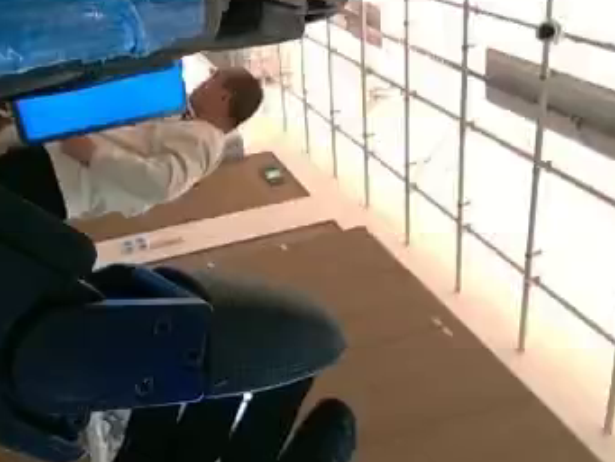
Prompt: Find the depth of the spot at pixel 415,224. (Unit: meters) Number only.
Response: 4.16

Prompt: How far away does the spot at pixel 300,150 sit from the point where this was shot? (Unit: meters) Number only.
Response: 5.22

Prompt: Guess how far the spot at pixel 156,103 is from the lens. (Unit: meters) Number only.
Response: 1.41

Prompt: In this picture, how far from the camera is the spot at pixel 240,257? (Unit: meters) Number only.
Response: 3.86

Prompt: Estimate the camera's range to the spot at pixel 448,452. (Unit: meters) Number only.
Response: 2.66

Prompt: Distance of the spot at pixel 240,257 relative to the spot at pixel 300,150? (Unit: meters) Number only.
Response: 1.57

Prompt: Next, the distance between the spot at pixel 556,437 and the spot at pixel 156,103. (Unit: meters) Number only.
Response: 2.04

Prompt: The spot at pixel 538,22 — depth? (Unit: meters) Number only.
Response: 3.02

